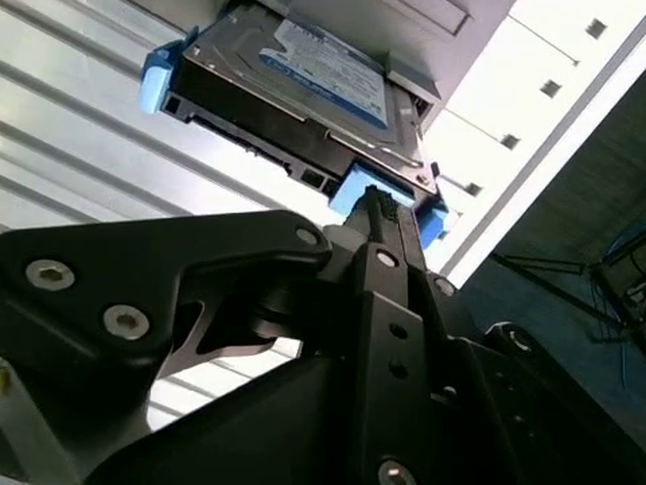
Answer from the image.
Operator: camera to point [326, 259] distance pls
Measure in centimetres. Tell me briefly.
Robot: Somewhere near 12 cm.
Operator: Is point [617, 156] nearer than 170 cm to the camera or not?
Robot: yes
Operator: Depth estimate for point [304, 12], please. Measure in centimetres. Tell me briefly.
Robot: That's 30 cm.
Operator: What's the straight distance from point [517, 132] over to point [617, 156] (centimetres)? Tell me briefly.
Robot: Just about 99 cm.
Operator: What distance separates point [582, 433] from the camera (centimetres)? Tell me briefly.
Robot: The camera is 10 cm from point [582, 433].
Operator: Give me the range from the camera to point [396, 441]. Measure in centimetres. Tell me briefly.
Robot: Roughly 7 cm from the viewpoint.
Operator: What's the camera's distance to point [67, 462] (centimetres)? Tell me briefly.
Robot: Depth: 7 cm.
